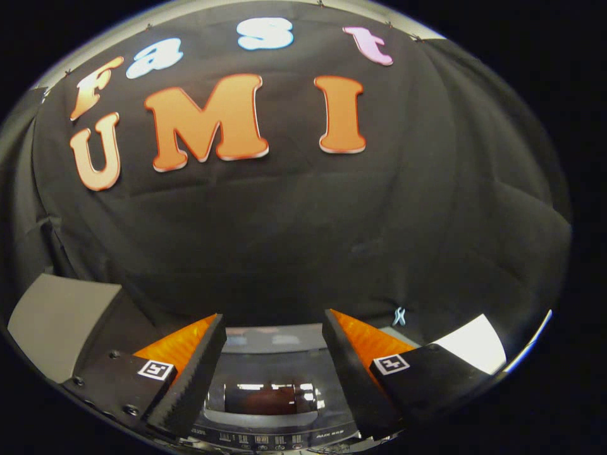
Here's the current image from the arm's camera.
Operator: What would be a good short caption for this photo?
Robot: Gripper view facing a letter-decorated black backdrop
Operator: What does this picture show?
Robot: A wide-angle view shows two black and orange gripper jaws in front of a black cloth hung with colourful letters.
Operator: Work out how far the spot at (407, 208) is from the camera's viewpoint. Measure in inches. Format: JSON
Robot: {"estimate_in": 30}
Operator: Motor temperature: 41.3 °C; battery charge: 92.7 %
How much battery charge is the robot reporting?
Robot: The robot reports a battery charge of 92.7 %.
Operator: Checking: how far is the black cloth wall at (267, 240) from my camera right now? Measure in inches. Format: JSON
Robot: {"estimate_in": 28}
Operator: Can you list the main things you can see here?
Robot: Colourful letters, black cloth, gripper jaws, square markers, a dark reddish cylinder
